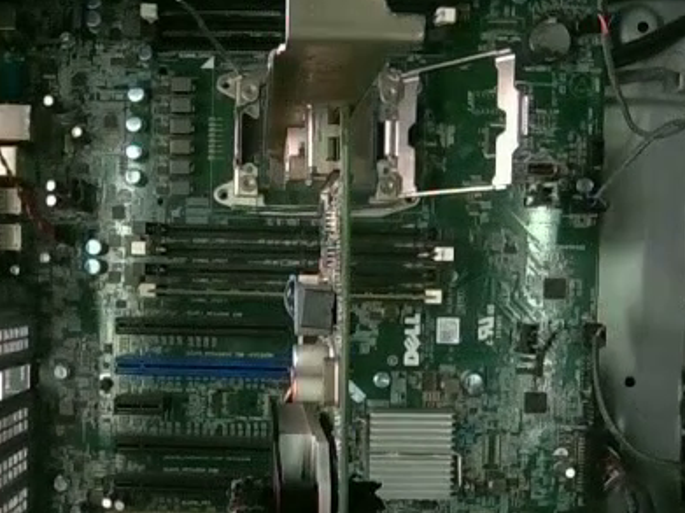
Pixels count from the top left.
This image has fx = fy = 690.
Q1. If the wrist camera were rolled a half turn about its viewing axis before the shot, which side of the heatsink would the gpu appear on, right or left? Return JSON.
A1. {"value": "right"}

Q2. Moving the center of a region of interest from the heatsink over to the gpu, is the horizontal move to the right or left? Return JSON.
A2. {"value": "left"}

Q3. Suppose a robot must pull the board @ <482, 316>, not push it, so it ends up further off-centre in the image. Which side of the board @ <482, 316> should the gripper hold, right or left? Return JSON.
A3. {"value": "right"}

